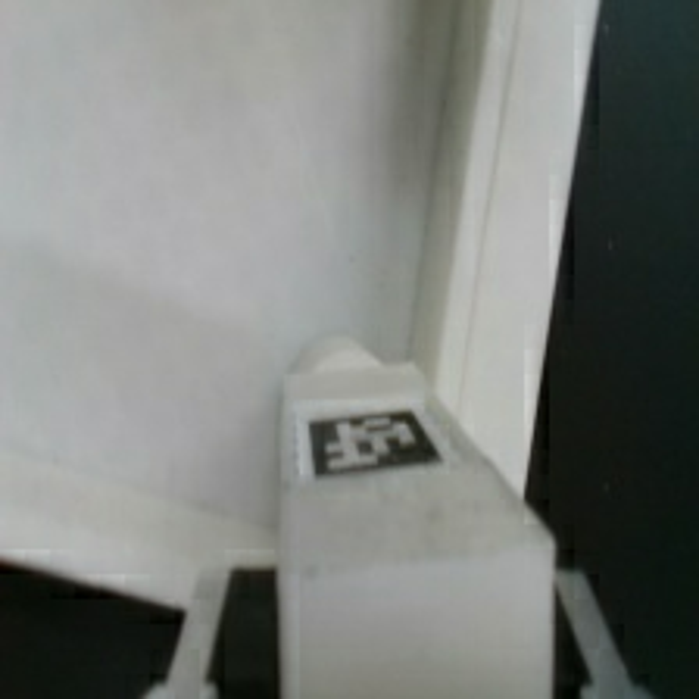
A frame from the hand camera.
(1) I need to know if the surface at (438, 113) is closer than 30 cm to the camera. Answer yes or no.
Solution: yes
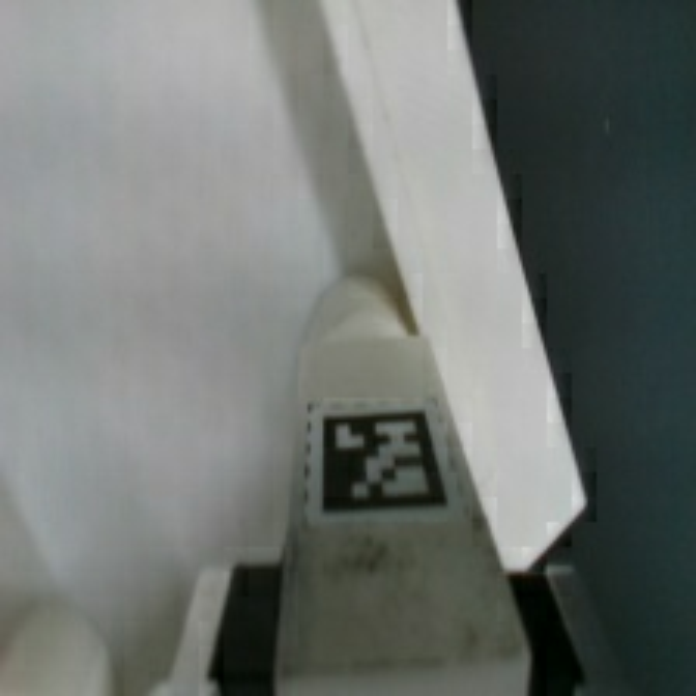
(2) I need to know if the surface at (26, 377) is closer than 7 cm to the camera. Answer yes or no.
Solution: no
